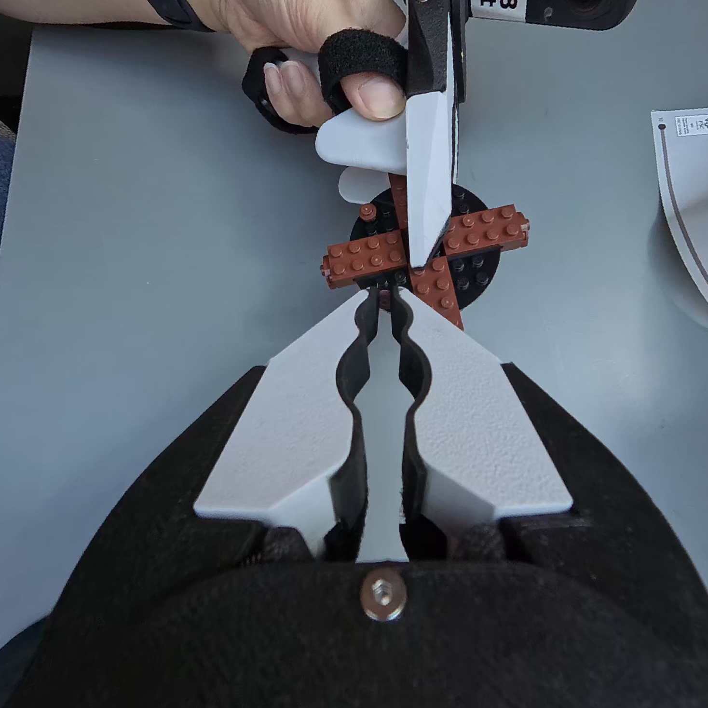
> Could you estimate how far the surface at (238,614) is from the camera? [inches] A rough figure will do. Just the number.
2
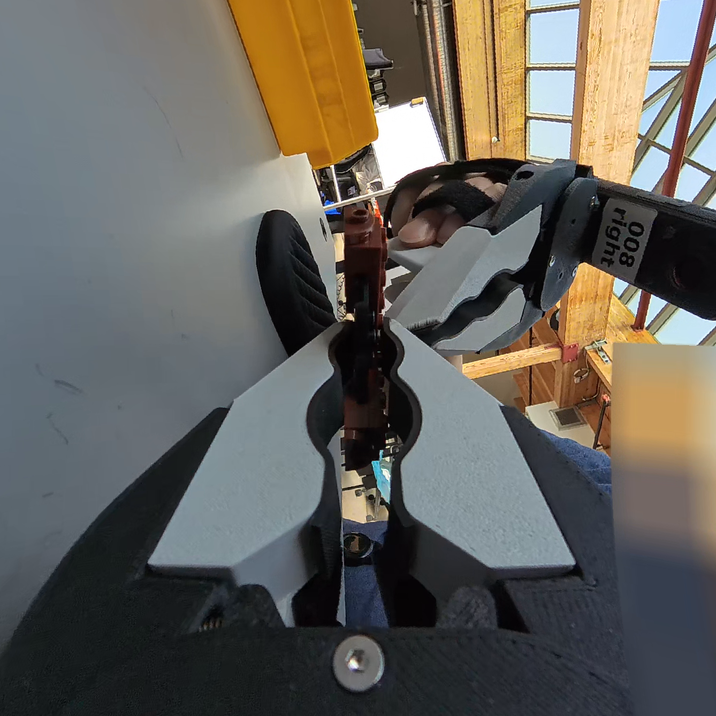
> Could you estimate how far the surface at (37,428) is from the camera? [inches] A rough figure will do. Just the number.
4
